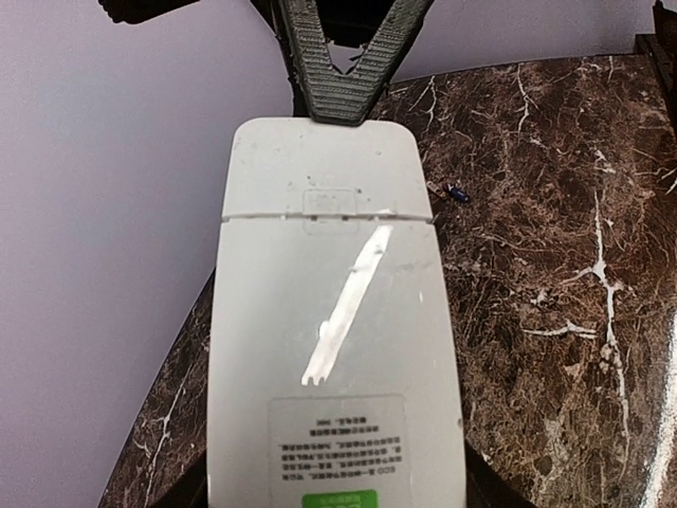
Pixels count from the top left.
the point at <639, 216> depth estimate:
27.9cm
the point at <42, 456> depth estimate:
41.3cm
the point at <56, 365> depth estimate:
45.1cm
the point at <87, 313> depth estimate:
49.5cm
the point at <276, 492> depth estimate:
5.9cm
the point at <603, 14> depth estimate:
41.0cm
